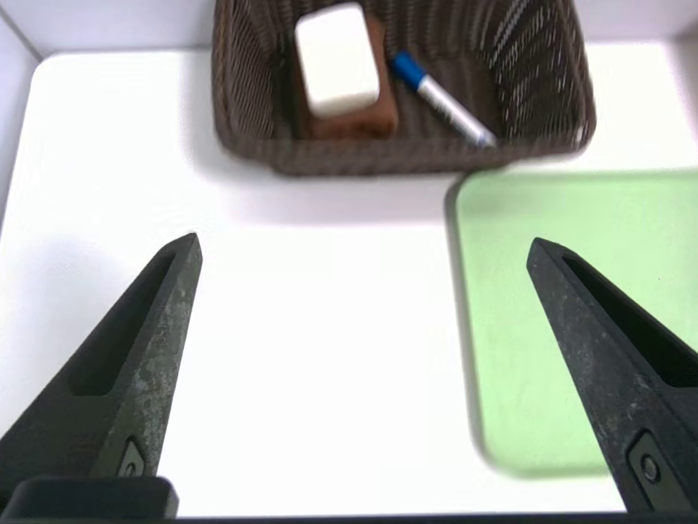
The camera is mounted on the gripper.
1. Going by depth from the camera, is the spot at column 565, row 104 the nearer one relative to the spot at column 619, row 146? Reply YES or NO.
YES
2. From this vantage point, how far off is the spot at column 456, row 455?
377 mm
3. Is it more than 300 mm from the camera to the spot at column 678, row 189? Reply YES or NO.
YES
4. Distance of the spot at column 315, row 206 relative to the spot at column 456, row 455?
250 mm
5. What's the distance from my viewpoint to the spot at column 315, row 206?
448 mm
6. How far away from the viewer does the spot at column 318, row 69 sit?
393 mm
